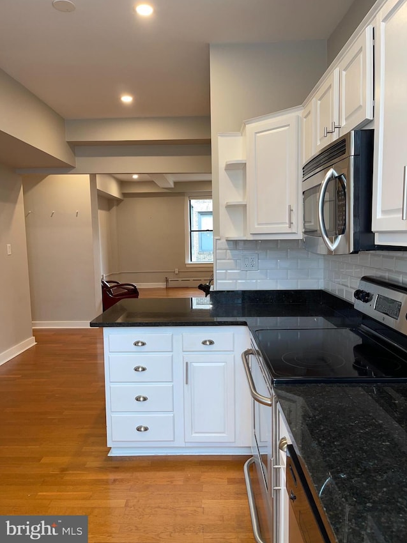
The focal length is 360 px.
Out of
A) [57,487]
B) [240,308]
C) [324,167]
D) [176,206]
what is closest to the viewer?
[324,167]

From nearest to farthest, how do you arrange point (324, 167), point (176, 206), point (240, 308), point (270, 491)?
point (270, 491) < point (324, 167) < point (240, 308) < point (176, 206)

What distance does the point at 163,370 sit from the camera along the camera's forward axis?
2.16 meters

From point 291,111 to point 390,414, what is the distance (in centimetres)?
171

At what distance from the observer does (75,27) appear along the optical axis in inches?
91.0

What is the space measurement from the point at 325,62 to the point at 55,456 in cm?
320

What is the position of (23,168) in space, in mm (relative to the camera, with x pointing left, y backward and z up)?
(2222, -4484, 1277)

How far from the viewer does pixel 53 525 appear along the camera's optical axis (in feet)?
5.64

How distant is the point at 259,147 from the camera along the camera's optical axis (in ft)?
7.29

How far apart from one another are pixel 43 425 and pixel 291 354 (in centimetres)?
209

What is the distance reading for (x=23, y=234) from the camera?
4.63 metres

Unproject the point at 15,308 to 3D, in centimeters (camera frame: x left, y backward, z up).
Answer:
(227, -437, -45)

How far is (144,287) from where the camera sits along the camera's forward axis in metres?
9.39

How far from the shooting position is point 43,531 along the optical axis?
1.68 m

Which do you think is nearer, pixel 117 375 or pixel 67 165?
pixel 117 375

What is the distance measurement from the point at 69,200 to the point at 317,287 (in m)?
3.89

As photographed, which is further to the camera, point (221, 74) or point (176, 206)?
point (176, 206)

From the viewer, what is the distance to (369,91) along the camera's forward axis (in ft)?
4.12

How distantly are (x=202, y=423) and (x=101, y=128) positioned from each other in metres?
3.34

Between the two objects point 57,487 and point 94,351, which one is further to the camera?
point 94,351

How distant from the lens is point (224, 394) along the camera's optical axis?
2.16 m

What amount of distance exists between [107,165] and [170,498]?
3.67 metres

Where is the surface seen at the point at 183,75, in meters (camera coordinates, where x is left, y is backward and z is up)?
(0.17, -3.02, 1.64)
